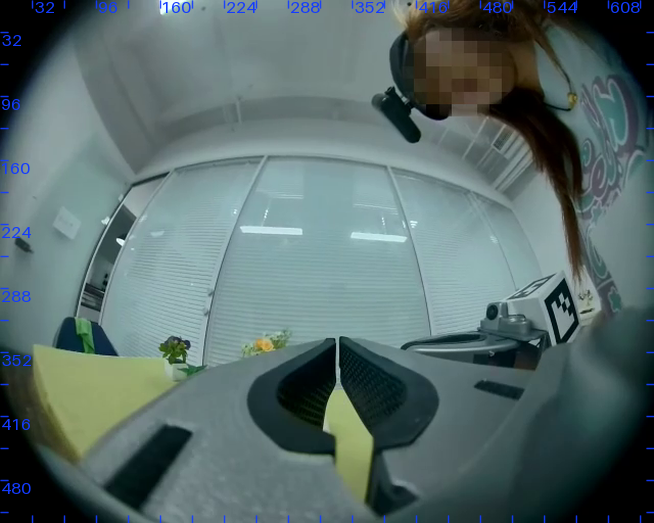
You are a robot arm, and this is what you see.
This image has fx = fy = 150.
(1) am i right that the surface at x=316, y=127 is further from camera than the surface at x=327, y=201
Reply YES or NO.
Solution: YES
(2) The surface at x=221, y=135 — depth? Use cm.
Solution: 136.0
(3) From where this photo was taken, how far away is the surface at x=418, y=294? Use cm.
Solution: 73.4
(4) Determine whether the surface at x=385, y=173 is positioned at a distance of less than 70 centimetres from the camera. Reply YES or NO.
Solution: NO
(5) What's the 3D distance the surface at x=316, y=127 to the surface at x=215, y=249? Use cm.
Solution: 181.3
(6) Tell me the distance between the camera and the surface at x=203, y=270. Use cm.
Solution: 67.4
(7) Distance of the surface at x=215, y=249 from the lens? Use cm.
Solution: 73.4
